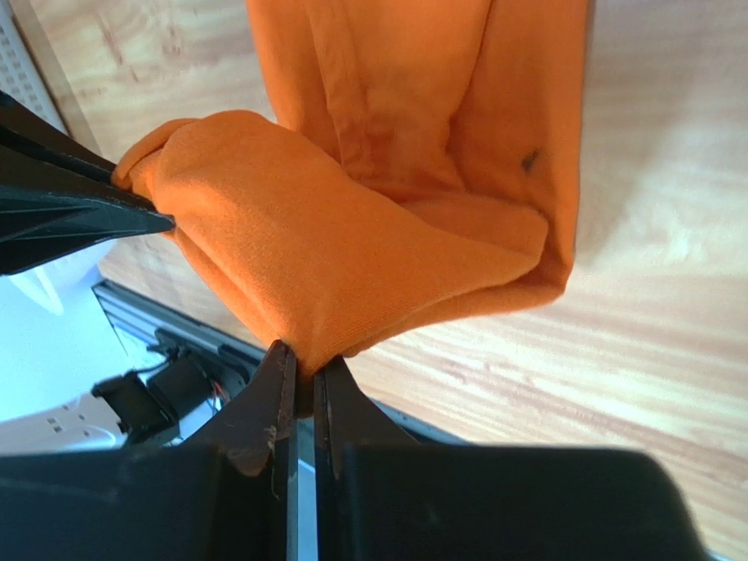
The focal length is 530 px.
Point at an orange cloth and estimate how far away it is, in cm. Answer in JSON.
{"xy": [373, 215], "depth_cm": 16.7}
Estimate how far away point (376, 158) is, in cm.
25.3
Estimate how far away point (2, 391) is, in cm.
78.4
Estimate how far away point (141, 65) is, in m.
0.39
